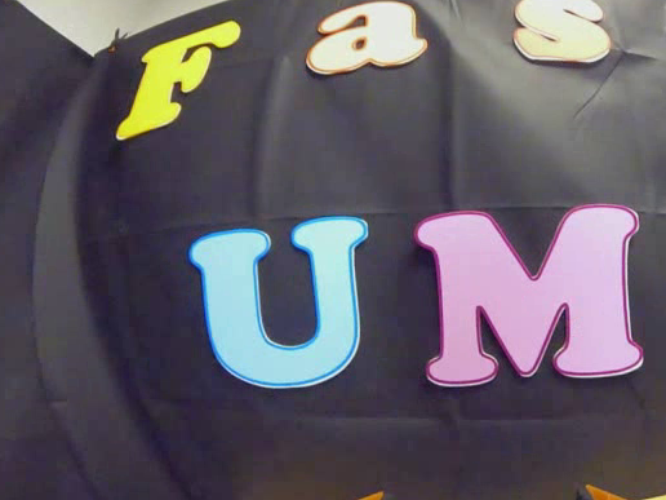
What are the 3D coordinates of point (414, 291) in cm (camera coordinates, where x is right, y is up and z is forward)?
(12.7, -7.3, 63.2)

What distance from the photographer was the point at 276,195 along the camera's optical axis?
0.725 meters

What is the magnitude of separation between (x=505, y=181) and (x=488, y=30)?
1.292 ft

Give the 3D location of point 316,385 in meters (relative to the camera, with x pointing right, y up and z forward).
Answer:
(-0.037, -0.254, 0.668)

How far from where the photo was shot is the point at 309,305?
683 millimetres

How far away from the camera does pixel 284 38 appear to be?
801 millimetres

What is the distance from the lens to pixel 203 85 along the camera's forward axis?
2.664 feet

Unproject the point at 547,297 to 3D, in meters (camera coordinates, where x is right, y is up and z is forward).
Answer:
(0.322, -0.078, 0.557)

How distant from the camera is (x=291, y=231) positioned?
707mm

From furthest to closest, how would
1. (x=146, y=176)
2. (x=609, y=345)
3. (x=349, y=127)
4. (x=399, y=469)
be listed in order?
(x=146, y=176) > (x=349, y=127) > (x=399, y=469) > (x=609, y=345)

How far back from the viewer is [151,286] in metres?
0.788

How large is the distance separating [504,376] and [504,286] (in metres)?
0.164

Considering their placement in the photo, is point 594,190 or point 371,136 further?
point 371,136

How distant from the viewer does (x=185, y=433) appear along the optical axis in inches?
29.95

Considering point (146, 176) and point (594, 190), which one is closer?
point (594, 190)

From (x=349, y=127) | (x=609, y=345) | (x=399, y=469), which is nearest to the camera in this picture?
(x=609, y=345)

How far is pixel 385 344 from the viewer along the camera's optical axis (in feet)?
2.096

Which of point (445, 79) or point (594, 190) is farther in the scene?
point (445, 79)

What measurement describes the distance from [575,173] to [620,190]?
0.277ft

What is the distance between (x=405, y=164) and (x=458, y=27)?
1.220ft

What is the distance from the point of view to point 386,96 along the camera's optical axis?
2.326 feet

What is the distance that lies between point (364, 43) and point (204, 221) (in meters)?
0.496

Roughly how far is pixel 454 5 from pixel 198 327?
2.899ft
